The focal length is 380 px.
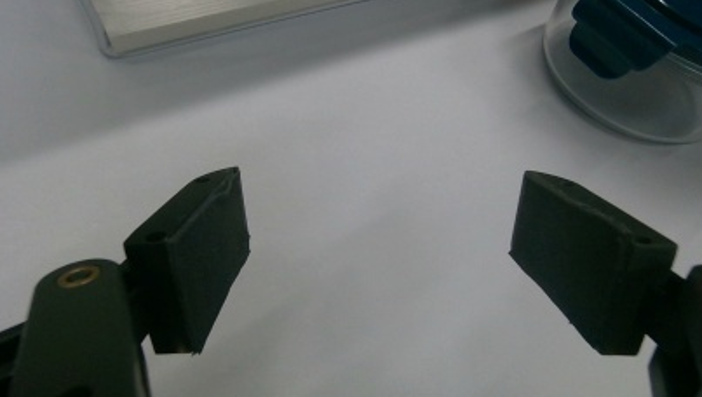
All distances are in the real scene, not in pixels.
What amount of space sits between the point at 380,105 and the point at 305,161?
0.06 meters

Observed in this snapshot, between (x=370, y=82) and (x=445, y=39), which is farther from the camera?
(x=445, y=39)

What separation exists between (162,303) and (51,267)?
10.3cm

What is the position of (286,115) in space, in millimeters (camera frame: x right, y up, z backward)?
(-34, 43, -199)

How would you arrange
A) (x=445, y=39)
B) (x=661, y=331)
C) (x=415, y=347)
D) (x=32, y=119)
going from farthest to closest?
(x=445, y=39), (x=32, y=119), (x=415, y=347), (x=661, y=331)

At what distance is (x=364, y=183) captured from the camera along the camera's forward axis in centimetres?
18.6

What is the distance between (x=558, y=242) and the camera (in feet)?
0.30

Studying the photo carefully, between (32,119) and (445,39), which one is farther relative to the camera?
(445,39)

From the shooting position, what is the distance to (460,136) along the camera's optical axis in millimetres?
213

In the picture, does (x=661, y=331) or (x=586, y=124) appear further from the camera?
(x=586, y=124)

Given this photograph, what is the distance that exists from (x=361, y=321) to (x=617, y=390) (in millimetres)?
111

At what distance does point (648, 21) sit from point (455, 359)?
0.580 ft

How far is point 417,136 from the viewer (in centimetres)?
20.7

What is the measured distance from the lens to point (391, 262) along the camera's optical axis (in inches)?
6.56

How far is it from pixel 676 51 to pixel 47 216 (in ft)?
0.93

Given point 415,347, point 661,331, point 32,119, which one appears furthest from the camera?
point 32,119

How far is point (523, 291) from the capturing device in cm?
17.0

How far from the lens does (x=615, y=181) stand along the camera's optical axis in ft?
0.71

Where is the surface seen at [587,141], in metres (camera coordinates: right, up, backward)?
(0.145, 0.035, -0.229)

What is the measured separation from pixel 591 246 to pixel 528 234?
0.071 ft

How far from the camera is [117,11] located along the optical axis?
0.653 ft

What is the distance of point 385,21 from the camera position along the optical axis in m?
0.26

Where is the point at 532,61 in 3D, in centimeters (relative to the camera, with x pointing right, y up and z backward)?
(12.6, 9.5, -26.0)
